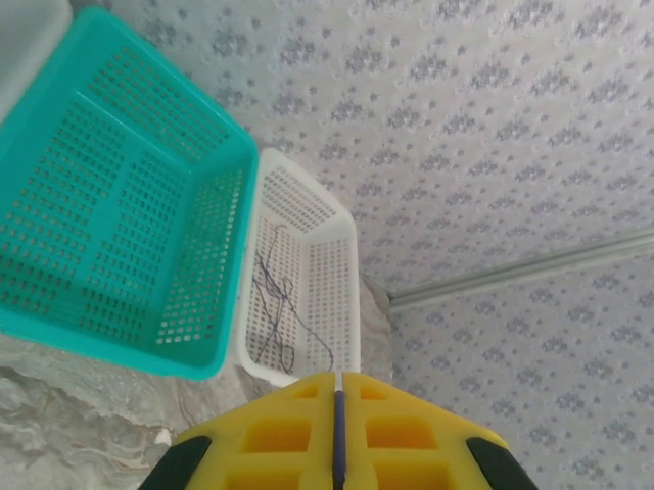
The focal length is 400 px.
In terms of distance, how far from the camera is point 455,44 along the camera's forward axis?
0.50 m

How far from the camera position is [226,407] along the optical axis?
21.29 inches

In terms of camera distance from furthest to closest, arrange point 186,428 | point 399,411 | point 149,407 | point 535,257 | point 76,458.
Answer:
1. point 535,257
2. point 186,428
3. point 149,407
4. point 76,458
5. point 399,411

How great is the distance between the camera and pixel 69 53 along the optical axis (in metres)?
0.39

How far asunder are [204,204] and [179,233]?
5.4cm

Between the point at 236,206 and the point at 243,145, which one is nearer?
the point at 236,206

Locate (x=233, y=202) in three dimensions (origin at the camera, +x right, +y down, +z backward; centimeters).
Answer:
(-13.4, -5.8, -54.4)

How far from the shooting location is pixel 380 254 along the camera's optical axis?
3.092 feet

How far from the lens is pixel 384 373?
0.94 metres

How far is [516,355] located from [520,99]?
0.57 m

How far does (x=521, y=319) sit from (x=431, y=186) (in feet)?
1.37

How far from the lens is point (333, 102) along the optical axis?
58.3 cm

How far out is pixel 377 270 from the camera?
3.305 feet

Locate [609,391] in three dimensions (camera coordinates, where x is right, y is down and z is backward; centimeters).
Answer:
(53.4, 28.1, -76.2)

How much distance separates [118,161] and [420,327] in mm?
812

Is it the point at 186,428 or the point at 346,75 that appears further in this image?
the point at 346,75

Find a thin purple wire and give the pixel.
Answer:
[336,403]

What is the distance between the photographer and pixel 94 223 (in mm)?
458
